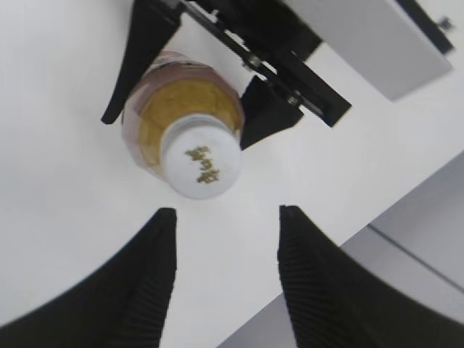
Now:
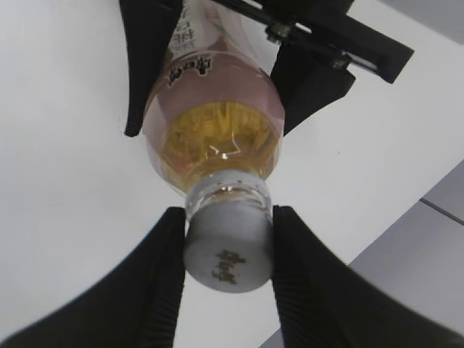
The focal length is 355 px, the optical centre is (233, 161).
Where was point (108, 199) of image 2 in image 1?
[89, 196]
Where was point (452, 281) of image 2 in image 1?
hidden
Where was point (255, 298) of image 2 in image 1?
[205, 308]
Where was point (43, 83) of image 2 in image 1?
[54, 84]
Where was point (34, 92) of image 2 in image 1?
[44, 91]
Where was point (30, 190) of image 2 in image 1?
[20, 176]
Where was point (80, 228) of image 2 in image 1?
[58, 219]
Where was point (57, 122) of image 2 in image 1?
[58, 120]
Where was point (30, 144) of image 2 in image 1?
[30, 136]
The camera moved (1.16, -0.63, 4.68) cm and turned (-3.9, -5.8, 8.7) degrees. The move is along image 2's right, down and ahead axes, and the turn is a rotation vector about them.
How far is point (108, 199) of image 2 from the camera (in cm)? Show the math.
Same point in image 1: (89, 196)
Lens distortion: small
With the camera's turn undone = (89, 196) rotated by (3.9, 5.8, -8.7) degrees = (135, 189)
Disparity in x = 135 − 108 = 27 px
Pixels from centre = 135 − 233 = -98 px
Depth = (focal length × move right − pixels from centre × move ahead) / disparity = (355 × 1.16 − (-98) × 4.68) / 27 = (411.8 − (-458.64)) / 27 = 870.44 / 27 = 32.2 cm
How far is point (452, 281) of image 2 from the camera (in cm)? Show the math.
Same point in image 1: hidden, so can't triangulate
Depth by eye ≈ 60.9 cm
